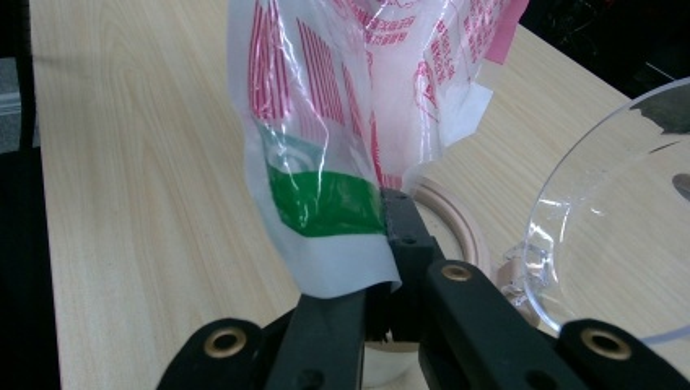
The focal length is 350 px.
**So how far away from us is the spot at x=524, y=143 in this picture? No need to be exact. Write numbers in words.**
Thirty-five centimetres.

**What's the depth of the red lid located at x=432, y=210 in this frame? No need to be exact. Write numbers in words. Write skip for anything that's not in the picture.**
skip

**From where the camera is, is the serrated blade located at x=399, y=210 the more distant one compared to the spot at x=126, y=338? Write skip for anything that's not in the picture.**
skip

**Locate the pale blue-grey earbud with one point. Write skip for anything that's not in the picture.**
skip

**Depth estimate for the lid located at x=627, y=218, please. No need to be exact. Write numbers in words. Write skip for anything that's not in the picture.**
Thirty centimetres.

